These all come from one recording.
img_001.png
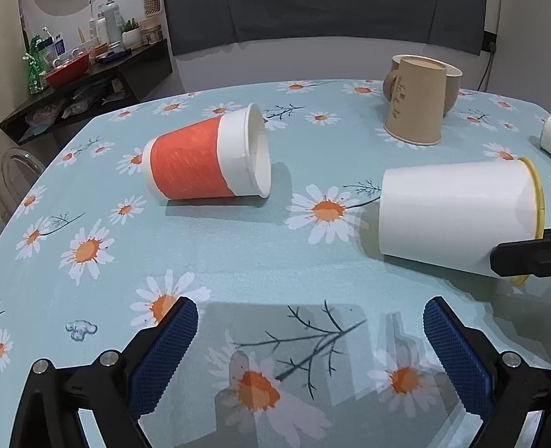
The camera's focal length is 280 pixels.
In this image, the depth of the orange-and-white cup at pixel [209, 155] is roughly 17.9 cm.
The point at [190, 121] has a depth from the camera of 34.9 cm.
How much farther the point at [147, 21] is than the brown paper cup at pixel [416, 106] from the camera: 46.5 cm.
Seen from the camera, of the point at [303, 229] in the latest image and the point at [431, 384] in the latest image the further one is the point at [303, 229] in the latest image.
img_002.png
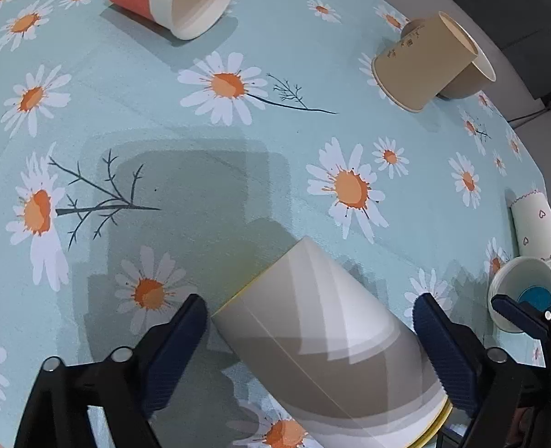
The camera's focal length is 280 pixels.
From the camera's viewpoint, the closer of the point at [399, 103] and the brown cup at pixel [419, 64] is the brown cup at pixel [419, 64].
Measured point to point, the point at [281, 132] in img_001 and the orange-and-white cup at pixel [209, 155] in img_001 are 14.1 cm apart.
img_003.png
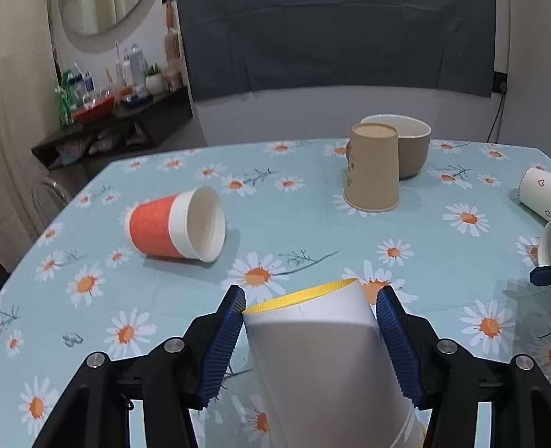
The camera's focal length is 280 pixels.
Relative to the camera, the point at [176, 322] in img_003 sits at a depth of 21.8 cm.
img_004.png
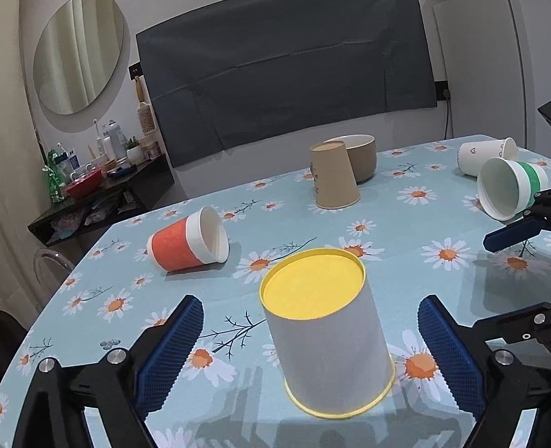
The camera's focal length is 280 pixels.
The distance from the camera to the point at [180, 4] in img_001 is 68.9 cm.
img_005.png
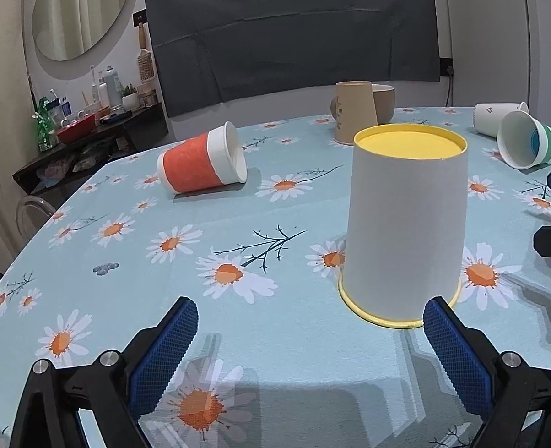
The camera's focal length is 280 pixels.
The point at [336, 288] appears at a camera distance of 16.7 cm.
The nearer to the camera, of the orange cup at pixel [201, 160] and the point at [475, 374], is the point at [475, 374].
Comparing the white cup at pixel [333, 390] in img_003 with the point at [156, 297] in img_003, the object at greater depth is the point at [156, 297] in img_003.
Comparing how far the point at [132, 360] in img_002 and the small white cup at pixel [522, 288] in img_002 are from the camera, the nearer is the point at [132, 360] in img_002.
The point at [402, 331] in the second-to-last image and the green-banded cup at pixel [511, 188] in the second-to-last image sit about 24.1 cm from each other.
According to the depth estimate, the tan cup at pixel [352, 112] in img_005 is 35.6 cm from the camera.
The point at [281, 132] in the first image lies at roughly 29.9 cm from the camera.
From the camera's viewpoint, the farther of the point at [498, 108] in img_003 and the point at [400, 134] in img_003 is the point at [498, 108] in img_003.
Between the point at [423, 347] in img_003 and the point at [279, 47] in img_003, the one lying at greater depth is the point at [279, 47] in img_003.
